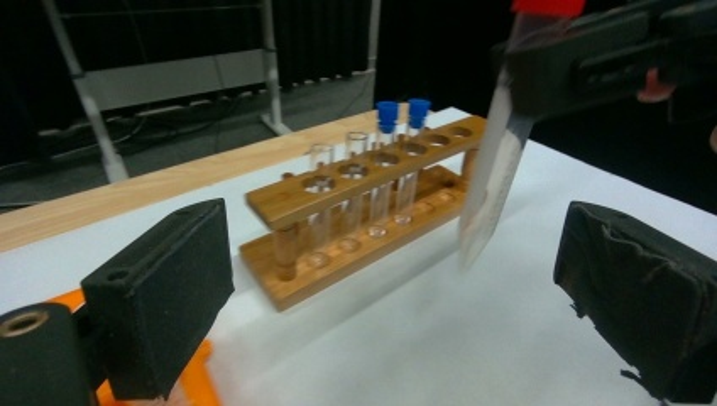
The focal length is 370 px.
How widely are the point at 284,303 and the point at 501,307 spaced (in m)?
0.162

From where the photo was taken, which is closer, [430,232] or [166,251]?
[166,251]

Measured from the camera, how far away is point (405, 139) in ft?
0.997

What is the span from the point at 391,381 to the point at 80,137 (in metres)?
2.099

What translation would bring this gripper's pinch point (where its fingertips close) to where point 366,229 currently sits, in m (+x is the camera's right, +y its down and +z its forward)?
(-0.003, 0.015, 0.209)

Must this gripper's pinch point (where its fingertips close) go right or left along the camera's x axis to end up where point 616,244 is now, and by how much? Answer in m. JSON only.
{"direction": "right", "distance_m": 0.042}

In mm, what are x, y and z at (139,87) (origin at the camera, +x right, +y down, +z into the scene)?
(-893, -476, 1485)

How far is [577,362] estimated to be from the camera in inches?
9.57

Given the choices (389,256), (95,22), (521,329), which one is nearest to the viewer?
(521,329)

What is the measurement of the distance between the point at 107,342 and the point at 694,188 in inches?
37.47

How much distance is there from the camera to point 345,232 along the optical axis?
30.2cm

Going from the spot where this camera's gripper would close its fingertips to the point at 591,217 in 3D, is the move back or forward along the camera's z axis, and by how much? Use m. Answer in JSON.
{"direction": "back", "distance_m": 0.033}

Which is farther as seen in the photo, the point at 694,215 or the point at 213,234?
the point at 694,215

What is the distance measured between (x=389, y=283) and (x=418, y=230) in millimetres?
63

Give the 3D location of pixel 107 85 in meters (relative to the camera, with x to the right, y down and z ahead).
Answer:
(-0.977, -0.460, 1.415)

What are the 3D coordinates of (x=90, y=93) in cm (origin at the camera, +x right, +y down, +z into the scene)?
(-100.9, -41.4, 137.0)

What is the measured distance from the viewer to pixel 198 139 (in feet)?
5.911

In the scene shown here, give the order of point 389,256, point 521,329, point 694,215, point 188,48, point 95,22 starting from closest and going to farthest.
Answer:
point 521,329
point 389,256
point 694,215
point 95,22
point 188,48

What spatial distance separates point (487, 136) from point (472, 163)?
23.1 centimetres

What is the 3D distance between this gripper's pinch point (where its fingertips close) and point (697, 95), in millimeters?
129

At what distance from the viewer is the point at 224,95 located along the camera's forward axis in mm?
2178

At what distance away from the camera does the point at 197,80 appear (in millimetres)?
1611

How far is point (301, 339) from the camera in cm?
24.9

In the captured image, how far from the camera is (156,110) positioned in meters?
1.977

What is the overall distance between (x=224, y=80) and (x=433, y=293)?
1684mm

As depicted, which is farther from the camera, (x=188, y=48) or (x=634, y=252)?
(x=188, y=48)

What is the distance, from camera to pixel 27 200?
4.479 feet
